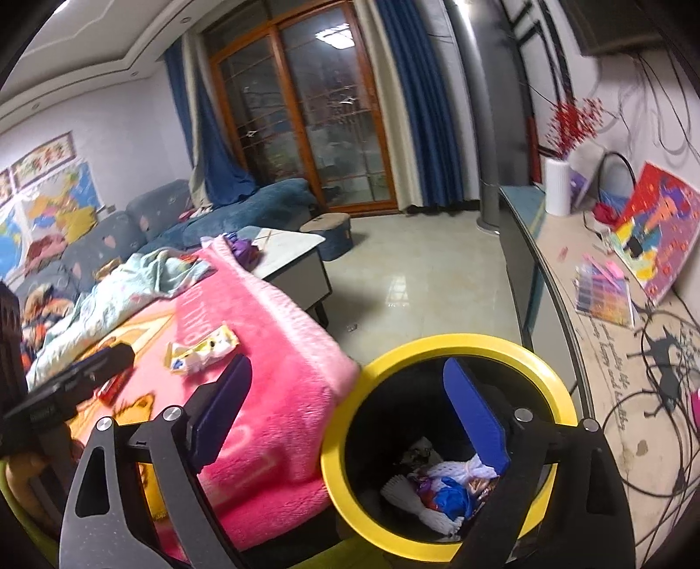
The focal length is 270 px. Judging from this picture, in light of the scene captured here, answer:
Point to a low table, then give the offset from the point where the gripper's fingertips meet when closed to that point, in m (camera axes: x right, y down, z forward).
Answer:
(292, 258), offset (-0.196, -0.137, 0.808)

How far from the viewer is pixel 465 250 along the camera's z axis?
152.4cm

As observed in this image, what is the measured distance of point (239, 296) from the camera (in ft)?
1.52

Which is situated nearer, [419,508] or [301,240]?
[419,508]

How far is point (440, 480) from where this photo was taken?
324 mm

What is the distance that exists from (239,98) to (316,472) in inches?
124.73

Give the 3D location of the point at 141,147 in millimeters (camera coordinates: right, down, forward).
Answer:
(-2602, -1761, 2284)

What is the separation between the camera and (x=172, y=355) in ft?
0.98

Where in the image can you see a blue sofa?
(244, 210)

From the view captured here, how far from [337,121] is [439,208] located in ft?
4.10

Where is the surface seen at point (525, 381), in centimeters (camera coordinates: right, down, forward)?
(21.7, 11.5, 26.1)

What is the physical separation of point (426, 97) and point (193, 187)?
2.26 meters

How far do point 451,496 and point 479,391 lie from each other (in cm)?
33.9

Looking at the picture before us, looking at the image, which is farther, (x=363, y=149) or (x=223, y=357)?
(x=363, y=149)

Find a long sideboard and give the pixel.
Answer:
(582, 307)

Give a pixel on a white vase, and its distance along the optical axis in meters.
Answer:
(558,186), 0.655 meters

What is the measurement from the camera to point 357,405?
29.5 centimetres

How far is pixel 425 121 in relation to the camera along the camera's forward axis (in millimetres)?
1582

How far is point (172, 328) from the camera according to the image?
0.43 m

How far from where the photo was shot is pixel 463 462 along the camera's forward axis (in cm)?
32.5

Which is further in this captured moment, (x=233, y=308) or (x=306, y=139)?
(x=306, y=139)
